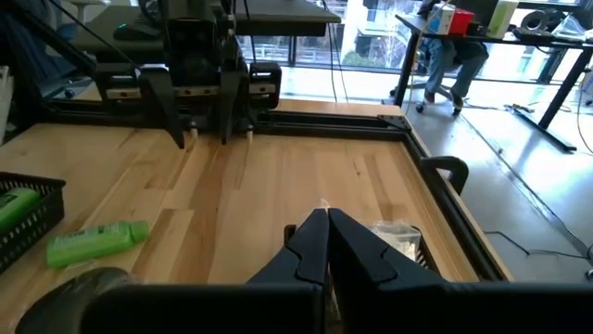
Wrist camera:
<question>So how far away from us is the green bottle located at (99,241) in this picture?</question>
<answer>~13.3 inches</answer>
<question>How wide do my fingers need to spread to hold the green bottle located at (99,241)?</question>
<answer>~1.3 inches</answer>
